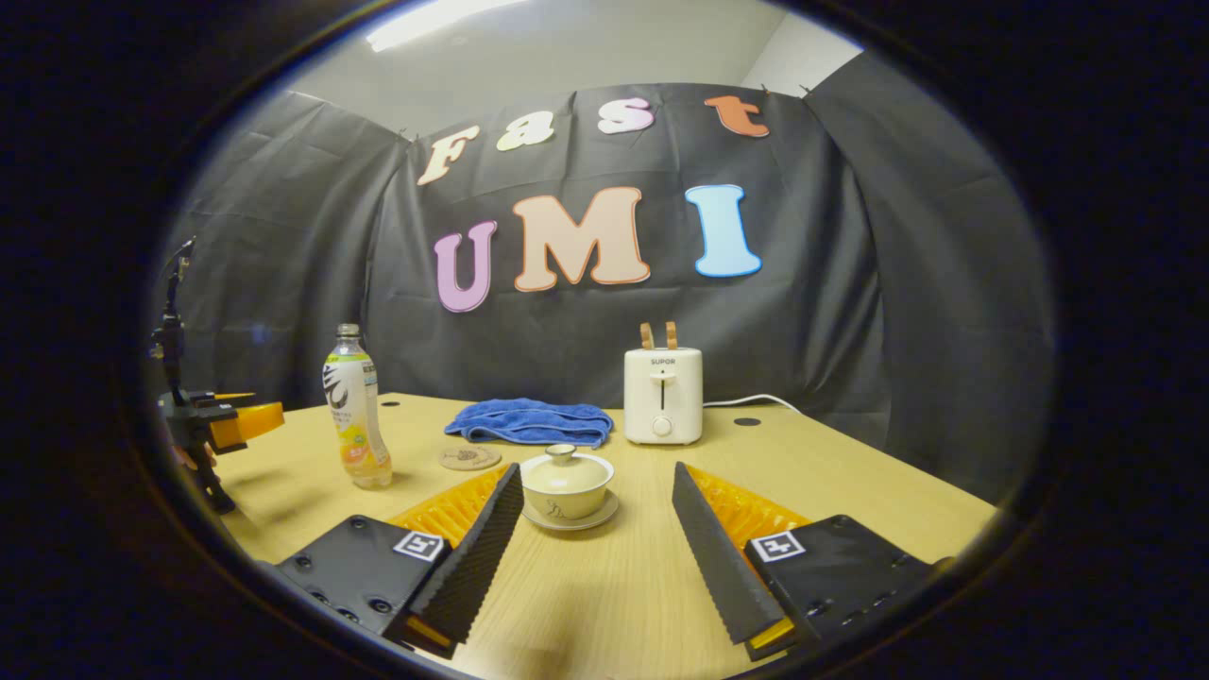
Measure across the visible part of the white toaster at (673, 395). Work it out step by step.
Physical size: about 12.9 cm
Opposite edges: (625, 396), (702, 395)
Apparent size = sqrt((702 - 625)^2 + (396 - 395)^2) = 77 px
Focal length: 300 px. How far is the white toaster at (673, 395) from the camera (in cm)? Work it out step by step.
Distance from the camera = focal length * physical size / apparent size = 300 * 12.9 / 77 = 50.3 cm
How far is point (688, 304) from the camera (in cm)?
78.0
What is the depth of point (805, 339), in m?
0.641
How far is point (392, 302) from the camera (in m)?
0.937
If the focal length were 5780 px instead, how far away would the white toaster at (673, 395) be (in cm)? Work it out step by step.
Distance from the camera = focal length * physical size / apparent size = 5780 * 12.9 / 77 = 968.3 cm
